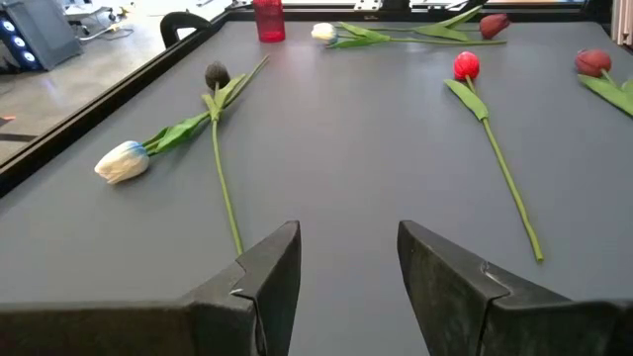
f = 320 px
In the camera's view, would moving the gripper a little to the right bring it sideways nearer to the leaf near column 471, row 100?
A. yes B. no
A.
If the leaf were slid straight up to the top edge of the photo, would it still be in the left half?
A. no B. yes
A.
